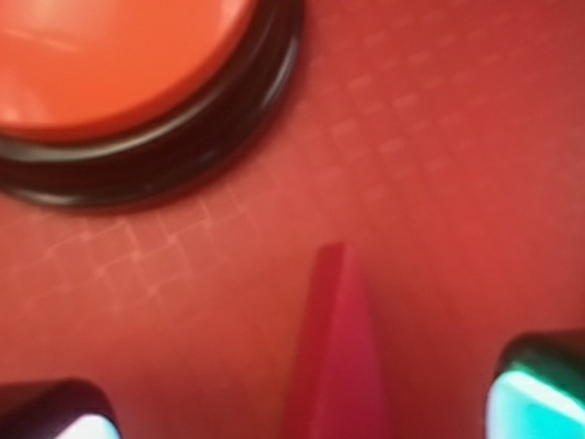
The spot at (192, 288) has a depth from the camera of 10.6 cm.
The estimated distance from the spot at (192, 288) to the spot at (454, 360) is 5.9 cm.
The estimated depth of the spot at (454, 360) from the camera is 10.6 cm.
